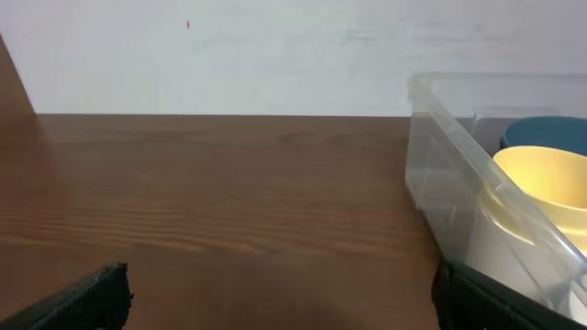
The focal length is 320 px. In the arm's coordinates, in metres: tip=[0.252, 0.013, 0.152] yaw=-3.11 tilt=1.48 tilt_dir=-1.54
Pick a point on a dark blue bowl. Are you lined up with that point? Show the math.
Dark blue bowl: pixel (549, 132)
Going straight down, the gripper lands: below the picture
Offset right in the picture ≈ 0.308 m
Offset up in the picture ≈ 0.259 m
Picture right, in the arm's axes = (cos(yaw), sin(yaw)) = (cos(-3.11), sin(-3.11)) = (-1.000, -0.032)
Picture up, in the arm's axes = (-sin(yaw), cos(yaw)) = (0.032, -1.000)
Move = offset right * picture right + offset up * picture up = 0.308 * (-1.000, -0.032) + 0.259 * (0.032, -1.000) = (-0.300, -0.269) m
Target = tip + move = (0.252, 0.013) + (-0.300, -0.269) = (-0.048, -0.256) m
Distance to move = sqrt((-0.300)^2 + (-0.269)^2) = 0.403 m
Lined up (within 0.02 m)? 0.403 >= 0.02, so no
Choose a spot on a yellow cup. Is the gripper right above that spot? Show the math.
Yellow cup: pixel (546, 169)
Going straight down, the gripper lands: below the picture
Offset right in the picture ≈ 0.204 m
Offset up in the picture ≈ 0.138 m
Picture right, in the arm's axes = (cos(yaw), sin(yaw)) = (cos(-3.11), sin(-3.11)) = (-1.000, -0.032)
Picture up, in the arm's axes = (-sin(yaw), cos(yaw)) = (0.032, -1.000)
Move = offset right * picture right + offset up * picture up = 0.204 * (-1.000, -0.032) + 0.138 * (0.032, -1.000) = (-0.200, -0.145) m
Target = tip + move = (0.252, 0.013) + (-0.200, -0.145) = (0.052, -0.132) m
Distance to move = sqrt((-0.200)^2 + (-0.145)^2) = 0.247 m
Lined up (within 0.02 m)? 0.247 >= 0.02, so no
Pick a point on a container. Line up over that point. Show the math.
Container: pixel (467, 105)
Going straight down, the gripper lands: below the picture
Offset right in the picture ≈ 0.228 m
Offset up in the picture ≈ 0.293 m
Picture right, in the arm's axes = (cos(yaw), sin(yaw)) = (cos(-3.11), sin(-3.11)) = (-1.000, -0.032)
Picture up, in the arm's axes = (-sin(yaw), cos(yaw)) = (0.032, -1.000)
Move = offset right * picture right + offset up * picture up = 0.228 * (-1.000, -0.032) + 0.293 * (0.032, -1.000) = (-0.219, -0.300) m
Target = tip + move = (0.252, 0.013) + (-0.219, -0.300) = (0.033, -0.287) m
Distance to move = sqrt((-0.219)^2 + (-0.300)^2) = 0.371 m
Already lined up (within 0.02 m)? 0.371 >= 0.02, so no
